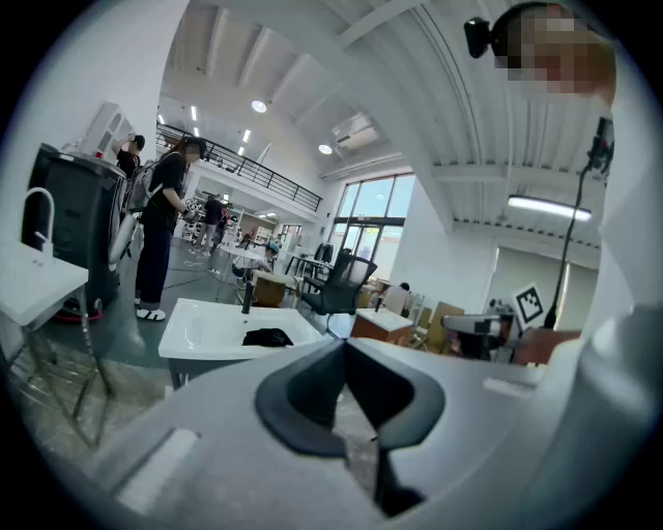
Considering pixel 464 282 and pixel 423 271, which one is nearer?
pixel 464 282

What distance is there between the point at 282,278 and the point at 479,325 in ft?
3.459

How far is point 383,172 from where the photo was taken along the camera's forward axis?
5.149 m

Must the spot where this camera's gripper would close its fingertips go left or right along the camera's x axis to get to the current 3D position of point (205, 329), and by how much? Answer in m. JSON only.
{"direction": "left", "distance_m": 0.678}

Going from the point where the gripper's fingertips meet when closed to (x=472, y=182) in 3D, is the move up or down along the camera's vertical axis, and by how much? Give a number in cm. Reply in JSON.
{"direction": "up", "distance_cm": 132.0}

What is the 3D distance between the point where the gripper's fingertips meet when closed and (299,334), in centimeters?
84.3

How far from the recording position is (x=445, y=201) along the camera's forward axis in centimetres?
259.5

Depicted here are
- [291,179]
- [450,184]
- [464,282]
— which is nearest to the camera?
[450,184]

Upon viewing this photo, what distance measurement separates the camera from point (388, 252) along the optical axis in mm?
4905

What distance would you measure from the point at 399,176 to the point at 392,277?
3693 millimetres

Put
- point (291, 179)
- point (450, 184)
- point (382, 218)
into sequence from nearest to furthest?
point (450, 184)
point (382, 218)
point (291, 179)

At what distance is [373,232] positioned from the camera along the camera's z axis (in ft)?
17.925

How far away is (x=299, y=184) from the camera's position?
6451 mm

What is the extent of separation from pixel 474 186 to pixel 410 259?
8.152 feet

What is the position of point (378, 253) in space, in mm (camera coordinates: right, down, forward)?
(1355, -325, 5175)

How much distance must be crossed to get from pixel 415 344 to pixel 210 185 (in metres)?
7.596

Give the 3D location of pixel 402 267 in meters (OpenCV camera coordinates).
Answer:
(1.802, 0.139, 4.227)

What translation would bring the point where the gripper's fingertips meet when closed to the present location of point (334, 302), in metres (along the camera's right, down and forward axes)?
(-0.051, 0.345, 1.408)

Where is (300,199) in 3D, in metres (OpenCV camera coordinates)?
(-1.687, -2.863, 6.651)

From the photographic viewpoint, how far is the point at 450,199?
260.8 cm

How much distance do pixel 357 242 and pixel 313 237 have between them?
7.814 ft

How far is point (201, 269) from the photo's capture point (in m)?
2.447

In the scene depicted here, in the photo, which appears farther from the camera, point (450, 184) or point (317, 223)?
point (317, 223)

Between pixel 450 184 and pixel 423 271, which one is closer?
pixel 450 184

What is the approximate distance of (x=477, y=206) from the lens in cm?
238.4

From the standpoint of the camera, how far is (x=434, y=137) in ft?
4.780

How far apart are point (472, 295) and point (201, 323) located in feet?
14.545
